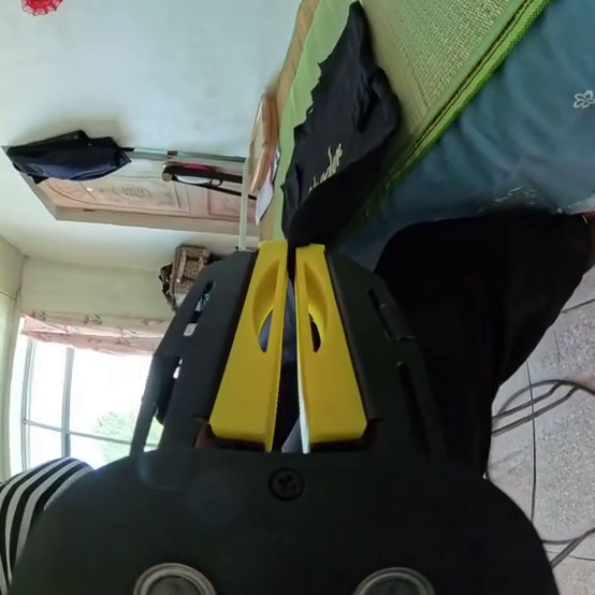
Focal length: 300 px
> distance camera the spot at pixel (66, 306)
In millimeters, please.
About 2943 mm from the camera.
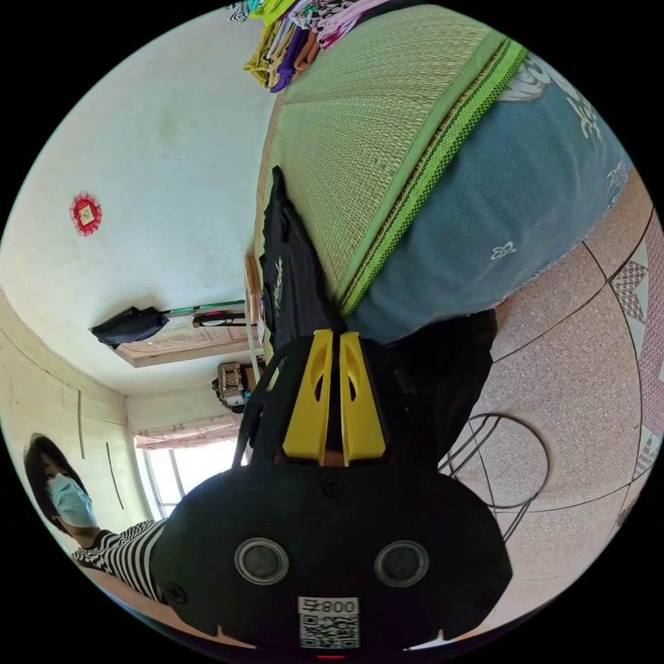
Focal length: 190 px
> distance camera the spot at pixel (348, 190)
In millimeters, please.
About 159 mm from the camera.
